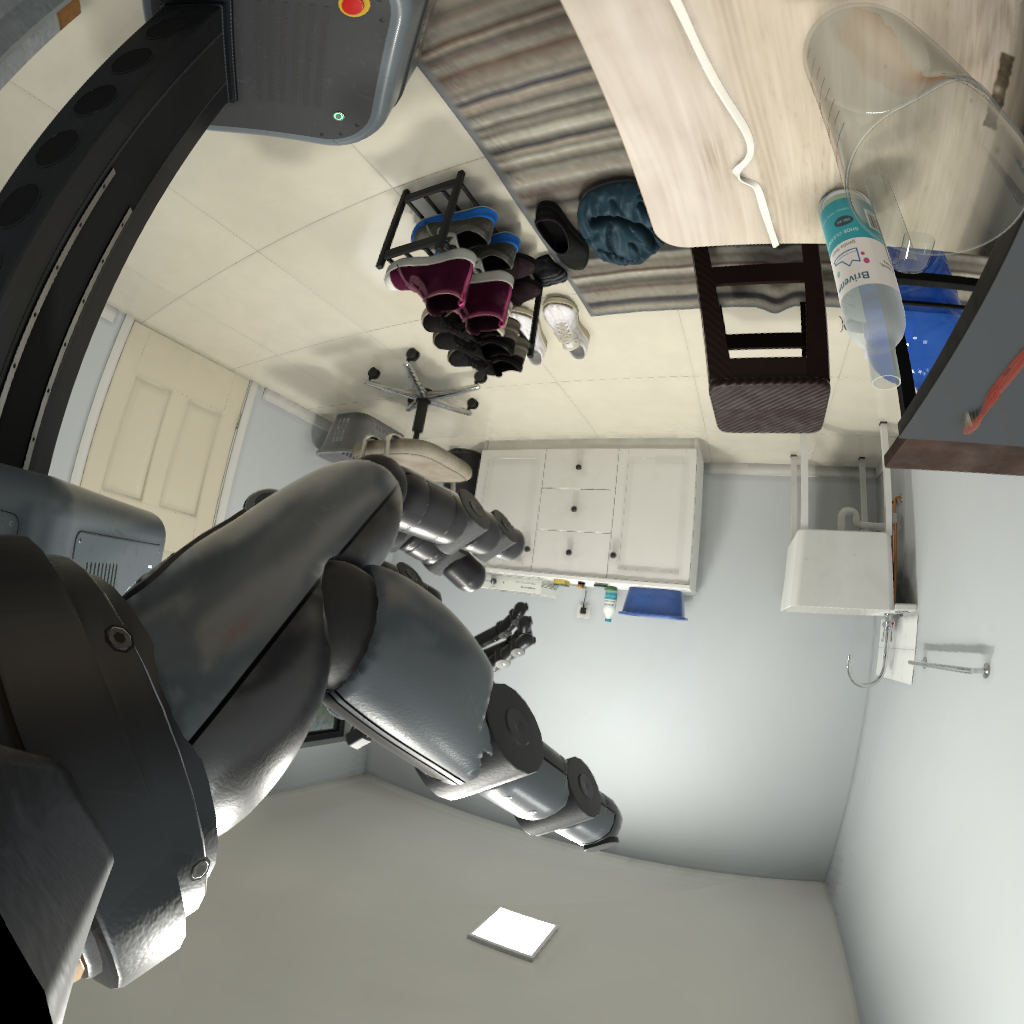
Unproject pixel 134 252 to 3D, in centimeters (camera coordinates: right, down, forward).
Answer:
(-139.6, -96.0, 130.2)

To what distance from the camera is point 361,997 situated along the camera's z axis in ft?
3.49

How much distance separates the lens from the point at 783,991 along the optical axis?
42.71 inches

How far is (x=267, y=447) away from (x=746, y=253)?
255.2 cm

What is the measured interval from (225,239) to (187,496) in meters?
1.40

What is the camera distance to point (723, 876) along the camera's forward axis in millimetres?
2159

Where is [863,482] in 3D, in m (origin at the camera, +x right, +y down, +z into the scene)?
(1.905, -0.160, 2.248)

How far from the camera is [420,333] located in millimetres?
1868

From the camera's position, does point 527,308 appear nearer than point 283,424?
Yes

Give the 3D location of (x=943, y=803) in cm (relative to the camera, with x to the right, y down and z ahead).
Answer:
(138.7, 93.7, 98.1)

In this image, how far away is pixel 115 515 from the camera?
36.4cm

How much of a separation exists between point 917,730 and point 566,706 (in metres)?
1.99

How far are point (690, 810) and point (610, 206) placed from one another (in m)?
2.91

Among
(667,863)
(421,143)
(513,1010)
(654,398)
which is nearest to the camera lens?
(421,143)

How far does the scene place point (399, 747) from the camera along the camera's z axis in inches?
3.50

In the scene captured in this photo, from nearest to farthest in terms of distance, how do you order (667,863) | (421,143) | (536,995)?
(421,143) → (536,995) → (667,863)

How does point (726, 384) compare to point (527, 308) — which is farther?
point (527, 308)

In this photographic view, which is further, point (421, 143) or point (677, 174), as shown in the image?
point (421, 143)

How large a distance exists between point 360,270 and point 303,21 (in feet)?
3.50

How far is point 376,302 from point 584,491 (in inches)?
59.03

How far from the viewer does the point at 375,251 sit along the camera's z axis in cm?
137.3

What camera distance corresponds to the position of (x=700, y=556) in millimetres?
2751

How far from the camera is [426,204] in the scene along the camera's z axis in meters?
1.16
